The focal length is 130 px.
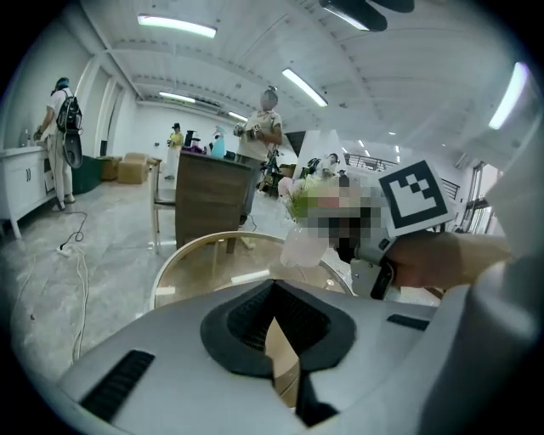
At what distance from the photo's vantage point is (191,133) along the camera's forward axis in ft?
2.59

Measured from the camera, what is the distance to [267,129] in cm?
131.3

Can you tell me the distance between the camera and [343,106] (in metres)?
1.89

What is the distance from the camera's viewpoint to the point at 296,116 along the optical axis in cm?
346.4

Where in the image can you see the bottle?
(303, 246)

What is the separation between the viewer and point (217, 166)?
28.76 inches

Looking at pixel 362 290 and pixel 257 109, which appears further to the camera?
pixel 257 109

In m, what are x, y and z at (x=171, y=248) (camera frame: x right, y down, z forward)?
(-0.846, 0.270, 0.885)

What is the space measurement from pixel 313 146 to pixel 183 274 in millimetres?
4375

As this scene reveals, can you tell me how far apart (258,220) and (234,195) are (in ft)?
3.66

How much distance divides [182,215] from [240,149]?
1060 millimetres

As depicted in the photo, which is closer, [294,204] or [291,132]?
[294,204]

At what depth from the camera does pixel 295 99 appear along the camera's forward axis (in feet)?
8.49

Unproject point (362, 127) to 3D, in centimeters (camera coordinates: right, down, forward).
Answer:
(240.1, -238.0, 262.3)

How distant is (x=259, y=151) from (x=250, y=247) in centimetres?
120.5

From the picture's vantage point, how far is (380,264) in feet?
0.35

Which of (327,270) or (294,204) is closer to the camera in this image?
(294,204)

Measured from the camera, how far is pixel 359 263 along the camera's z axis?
0.13 m
